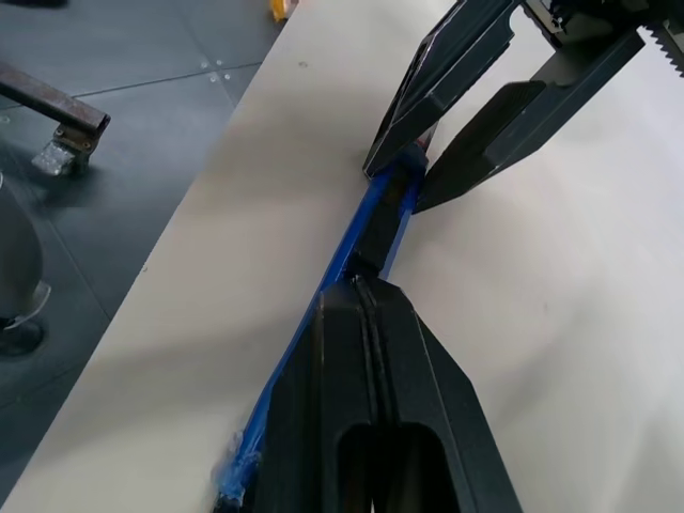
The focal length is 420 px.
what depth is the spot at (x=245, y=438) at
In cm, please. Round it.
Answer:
In this image, the depth of the spot at (x=245, y=438) is roughly 9 cm.
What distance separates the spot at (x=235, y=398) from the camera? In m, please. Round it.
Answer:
In camera coordinates, the spot at (x=235, y=398) has a depth of 0.09 m.
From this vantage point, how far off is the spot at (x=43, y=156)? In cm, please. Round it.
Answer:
The spot at (x=43, y=156) sits 74 cm from the camera.
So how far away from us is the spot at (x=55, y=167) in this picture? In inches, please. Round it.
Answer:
The distance from the camera to the spot at (x=55, y=167) is 29 in.
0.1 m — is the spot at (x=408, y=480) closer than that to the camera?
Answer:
yes
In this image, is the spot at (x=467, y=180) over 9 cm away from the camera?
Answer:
yes
